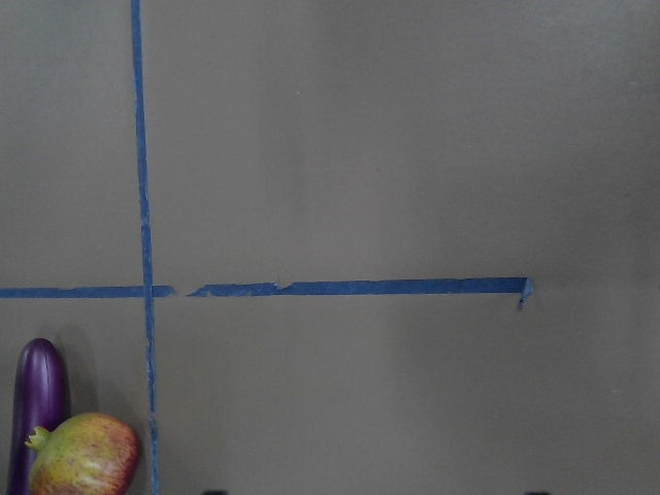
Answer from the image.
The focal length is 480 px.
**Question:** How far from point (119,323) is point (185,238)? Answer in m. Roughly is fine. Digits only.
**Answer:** 0.10

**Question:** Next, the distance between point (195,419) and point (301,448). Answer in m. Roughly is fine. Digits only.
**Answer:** 0.10

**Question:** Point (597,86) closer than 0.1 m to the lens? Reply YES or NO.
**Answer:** NO

